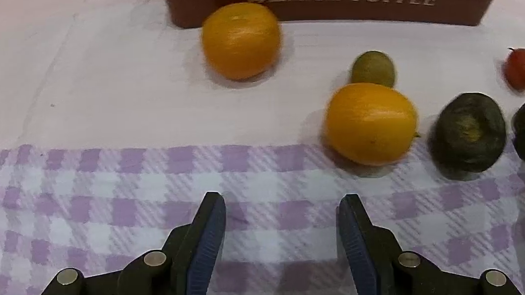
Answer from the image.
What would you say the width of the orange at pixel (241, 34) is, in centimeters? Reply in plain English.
The true width of the orange at pixel (241, 34) is 3.9 cm.

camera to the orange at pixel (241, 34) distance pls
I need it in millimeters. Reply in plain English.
The orange at pixel (241, 34) has a depth from the camera of 135 mm.

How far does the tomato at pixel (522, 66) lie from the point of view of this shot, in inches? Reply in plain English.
The tomato at pixel (522, 66) has a depth from the camera of 5.7 in.

